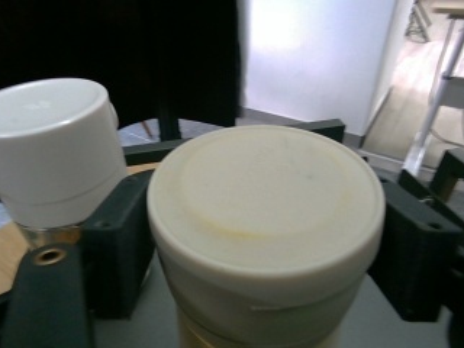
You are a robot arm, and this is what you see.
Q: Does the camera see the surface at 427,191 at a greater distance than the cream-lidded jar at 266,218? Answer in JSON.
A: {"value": true}
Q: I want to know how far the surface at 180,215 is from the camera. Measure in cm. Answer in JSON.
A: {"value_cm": 6.1}
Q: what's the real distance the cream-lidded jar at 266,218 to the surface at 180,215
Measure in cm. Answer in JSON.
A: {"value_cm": 1.6}
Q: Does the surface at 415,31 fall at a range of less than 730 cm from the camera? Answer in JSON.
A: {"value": true}
